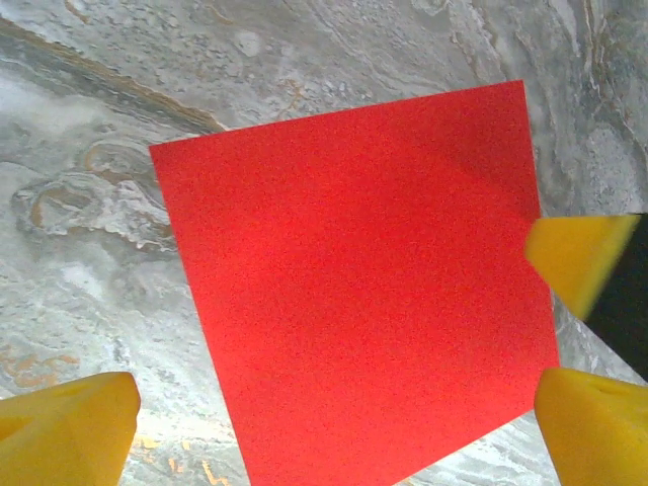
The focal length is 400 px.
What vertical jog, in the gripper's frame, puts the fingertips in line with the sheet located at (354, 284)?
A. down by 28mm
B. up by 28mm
A. down by 28mm

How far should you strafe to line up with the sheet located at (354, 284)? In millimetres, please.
Right by 10mm.

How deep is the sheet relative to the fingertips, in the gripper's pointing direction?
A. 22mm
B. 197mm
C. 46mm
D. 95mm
D. 95mm

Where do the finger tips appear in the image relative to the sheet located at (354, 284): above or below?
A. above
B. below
B. below

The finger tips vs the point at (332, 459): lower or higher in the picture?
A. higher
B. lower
A. higher

